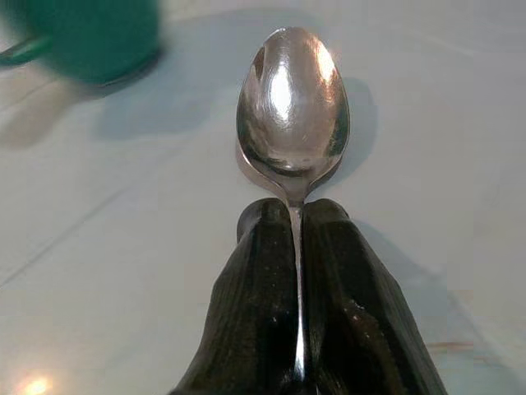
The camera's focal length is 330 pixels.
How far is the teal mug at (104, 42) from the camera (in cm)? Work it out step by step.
True size ~ 6.5 cm
Endpoints: (20, 42), (158, 42)
Size in the image = 158 - 20 = 138 px
Depth = focal length * true size / size in the image = 330 * 6.5 / 138 = 15.5 cm
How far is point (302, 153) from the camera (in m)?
0.12
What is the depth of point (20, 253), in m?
0.12
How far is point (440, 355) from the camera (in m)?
0.08
